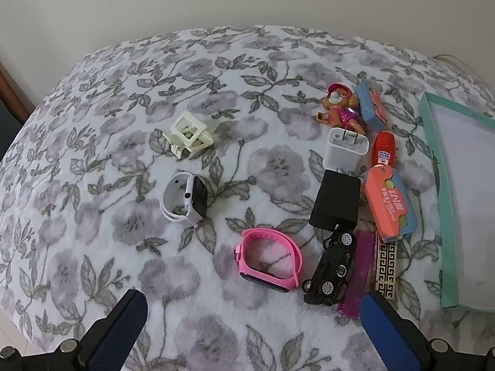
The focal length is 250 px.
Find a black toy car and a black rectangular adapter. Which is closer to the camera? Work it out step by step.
Black toy car: at (330, 269), depth ≈ 19.3 cm
Black rectangular adapter: at (335, 198), depth ≈ 21.7 cm
Depths: 19.3 < 21.7
Answer: black toy car
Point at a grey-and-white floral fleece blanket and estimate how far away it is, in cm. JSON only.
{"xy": [237, 369], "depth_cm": 19.1}
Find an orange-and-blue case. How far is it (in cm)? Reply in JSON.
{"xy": [388, 200], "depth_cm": 20.0}
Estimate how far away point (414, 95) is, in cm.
30.0
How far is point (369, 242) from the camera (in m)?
0.216
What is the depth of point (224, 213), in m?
0.254
